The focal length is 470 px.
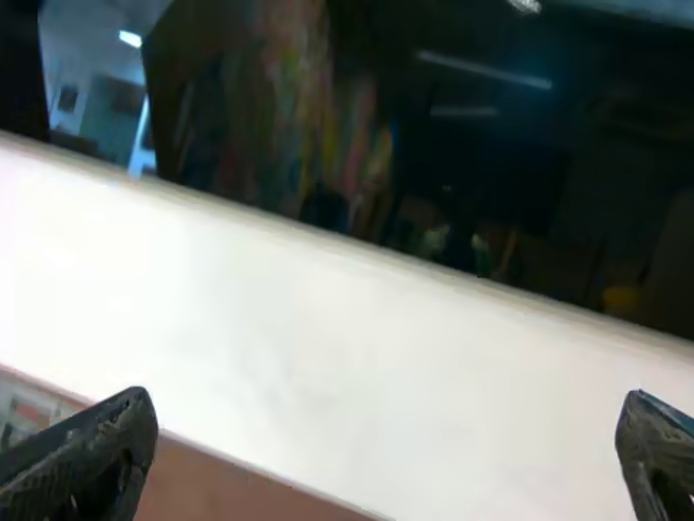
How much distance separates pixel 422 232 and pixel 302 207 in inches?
7.49

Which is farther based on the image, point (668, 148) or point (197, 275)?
point (197, 275)

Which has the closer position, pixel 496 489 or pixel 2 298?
pixel 496 489

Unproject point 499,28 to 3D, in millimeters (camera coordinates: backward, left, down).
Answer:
(-652, -218, -332)

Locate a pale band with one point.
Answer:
[357, 363]

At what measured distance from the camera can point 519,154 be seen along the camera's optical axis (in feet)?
2.151

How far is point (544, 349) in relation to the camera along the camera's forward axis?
2.062ft

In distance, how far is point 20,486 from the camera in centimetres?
6.6

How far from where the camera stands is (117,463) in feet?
0.288

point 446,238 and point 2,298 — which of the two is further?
point 2,298

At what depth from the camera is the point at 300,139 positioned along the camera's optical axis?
733 mm

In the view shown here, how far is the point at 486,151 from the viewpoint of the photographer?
2.188 feet

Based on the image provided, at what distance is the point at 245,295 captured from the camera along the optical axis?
727mm

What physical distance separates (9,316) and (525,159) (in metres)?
0.880

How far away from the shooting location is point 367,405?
0.690m

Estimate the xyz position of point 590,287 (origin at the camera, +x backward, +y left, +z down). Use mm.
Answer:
(-642, -347, 38)

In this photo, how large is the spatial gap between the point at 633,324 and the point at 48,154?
95.1 cm

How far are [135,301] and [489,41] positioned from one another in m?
0.672
